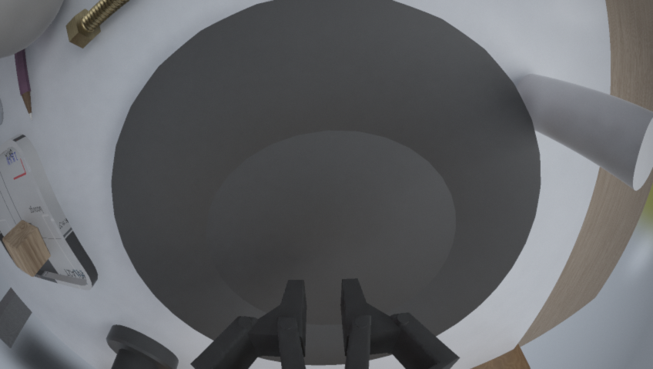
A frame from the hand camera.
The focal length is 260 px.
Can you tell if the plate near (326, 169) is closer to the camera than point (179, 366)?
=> Yes.
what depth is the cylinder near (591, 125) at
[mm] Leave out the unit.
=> 53
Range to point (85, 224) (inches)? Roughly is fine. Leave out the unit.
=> 5
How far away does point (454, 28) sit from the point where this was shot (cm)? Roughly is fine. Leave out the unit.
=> 7
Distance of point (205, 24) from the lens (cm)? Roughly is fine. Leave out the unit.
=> 8
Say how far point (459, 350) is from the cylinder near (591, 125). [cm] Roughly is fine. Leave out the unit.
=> 27
